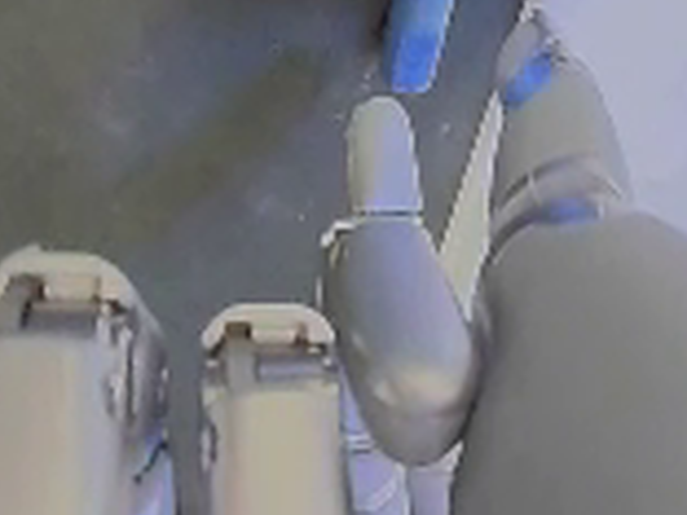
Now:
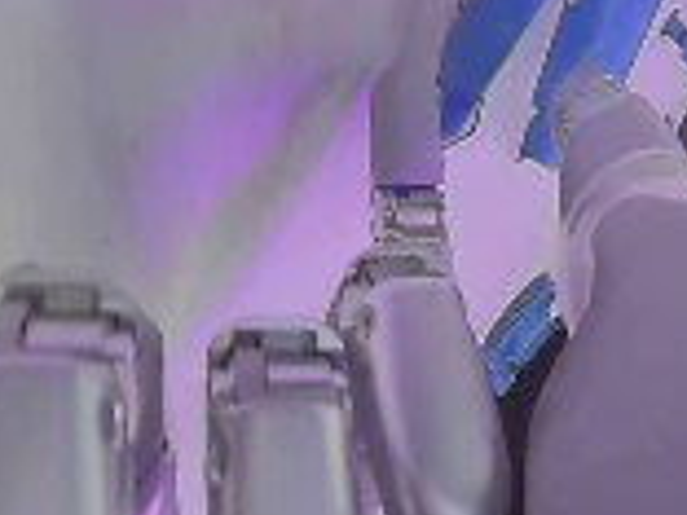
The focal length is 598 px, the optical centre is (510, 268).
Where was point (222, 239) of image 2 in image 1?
[655, 51]
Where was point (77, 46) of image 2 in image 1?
out of view
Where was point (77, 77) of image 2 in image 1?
out of view
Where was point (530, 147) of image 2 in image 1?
out of view
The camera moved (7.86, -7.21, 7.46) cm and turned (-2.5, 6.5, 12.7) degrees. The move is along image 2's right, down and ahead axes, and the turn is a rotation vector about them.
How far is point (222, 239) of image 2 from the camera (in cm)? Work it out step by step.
In image 1: (655, 51)
Lens distortion: too large to triangulate
Estimated depth ~ 12.8 cm
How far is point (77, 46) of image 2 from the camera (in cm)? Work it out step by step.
In image 1: out of view, so can't triangulate
Estimated depth ~ 7.4 cm
